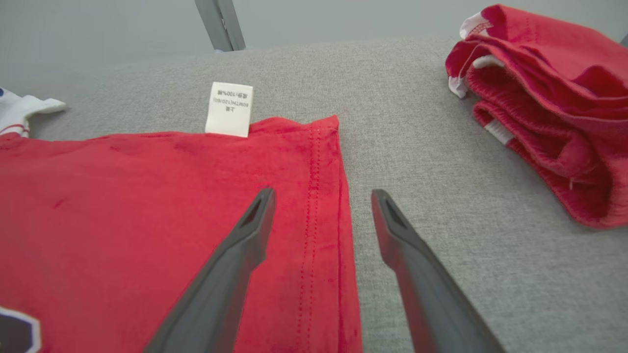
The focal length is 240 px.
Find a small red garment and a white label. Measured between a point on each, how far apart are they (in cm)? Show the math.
Small red garment: at (543, 69), depth ≈ 11.6 cm
White label: at (232, 96), depth ≈ 14.9 cm
Difference in the image plane ≈ 16.5 cm
Depth difference = 14.9 − 11.6 = 3.3 cm
Total distance = √(difference in the image plane² + depth difference²) = √(16.5² + 3.3²) = 16.8 cm
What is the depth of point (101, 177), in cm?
15.6
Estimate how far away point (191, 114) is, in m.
0.201
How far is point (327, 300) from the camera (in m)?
0.110
